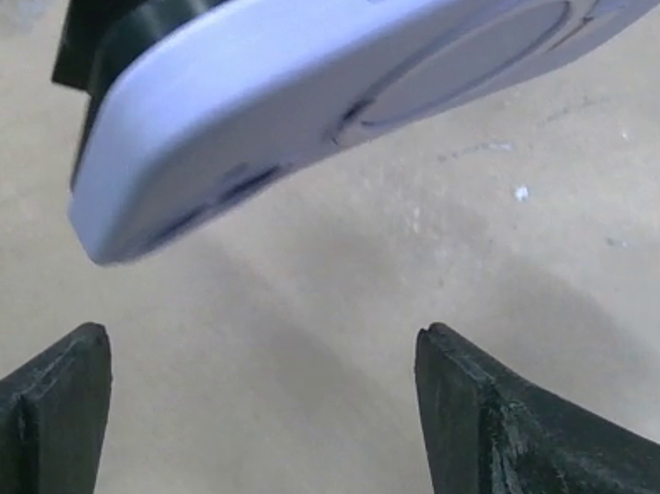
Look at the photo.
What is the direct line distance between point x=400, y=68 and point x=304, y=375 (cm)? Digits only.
15.6

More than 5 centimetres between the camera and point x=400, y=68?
yes

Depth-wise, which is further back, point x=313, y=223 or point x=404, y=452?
point x=313, y=223

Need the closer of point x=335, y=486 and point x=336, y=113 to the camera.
point x=336, y=113

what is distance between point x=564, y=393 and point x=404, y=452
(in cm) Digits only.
5.3

